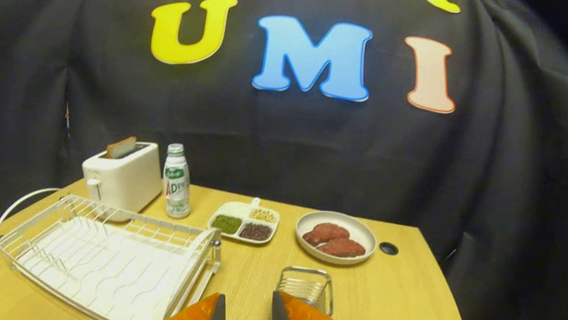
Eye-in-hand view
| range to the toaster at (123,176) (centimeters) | 47 |
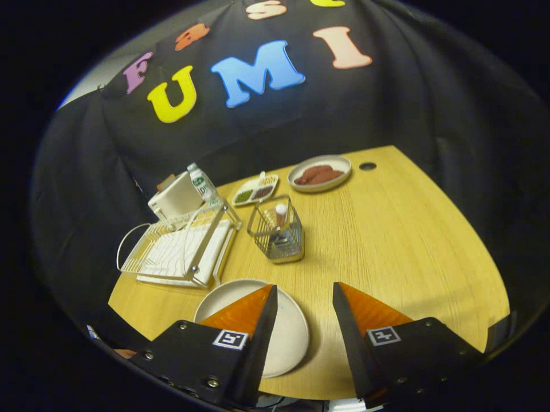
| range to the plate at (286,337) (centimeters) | 21 |
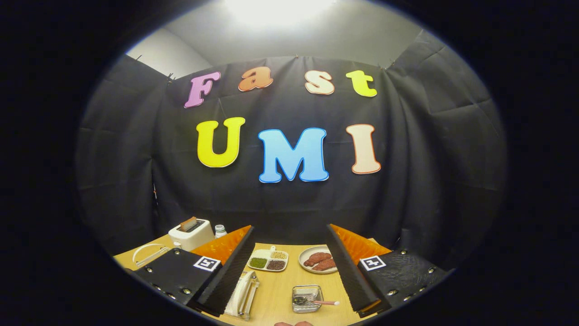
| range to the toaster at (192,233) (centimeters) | 42 |
